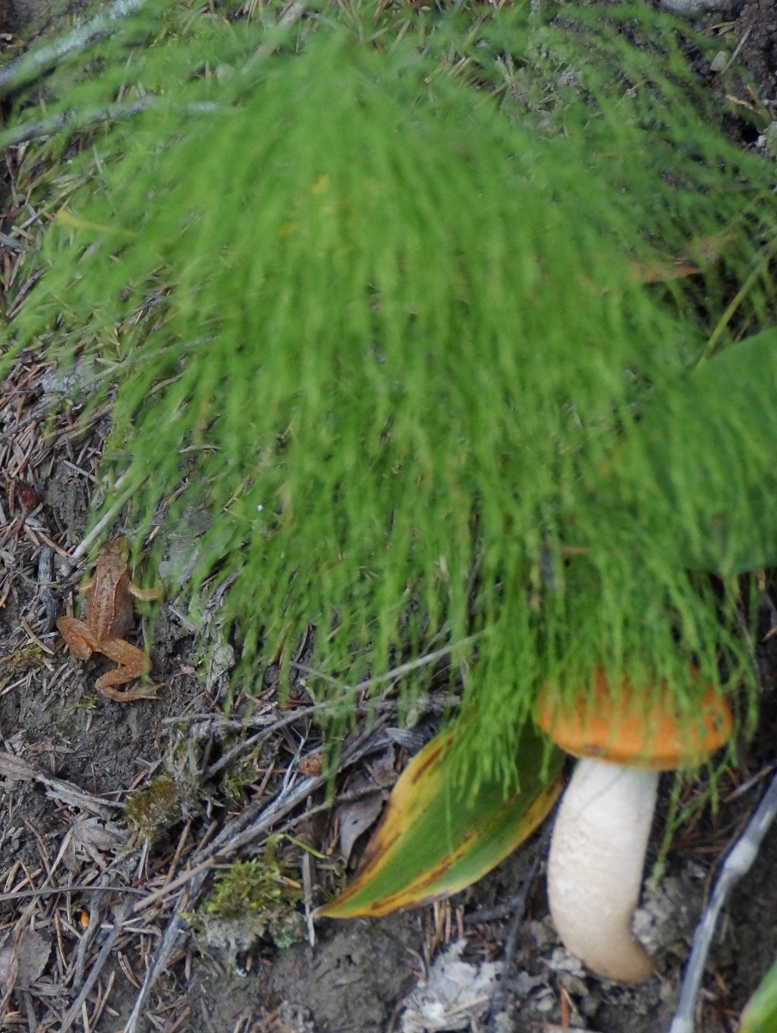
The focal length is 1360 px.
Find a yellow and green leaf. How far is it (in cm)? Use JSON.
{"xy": [447, 828], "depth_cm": 49.5}
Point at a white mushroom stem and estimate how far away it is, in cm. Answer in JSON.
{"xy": [601, 867], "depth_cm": 47.7}
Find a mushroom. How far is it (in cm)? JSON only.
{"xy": [613, 809], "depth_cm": 47.5}
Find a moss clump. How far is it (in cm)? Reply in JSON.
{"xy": [250, 908], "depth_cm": 53.7}
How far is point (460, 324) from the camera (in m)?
0.407
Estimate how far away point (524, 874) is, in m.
0.517
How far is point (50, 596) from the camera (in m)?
0.629
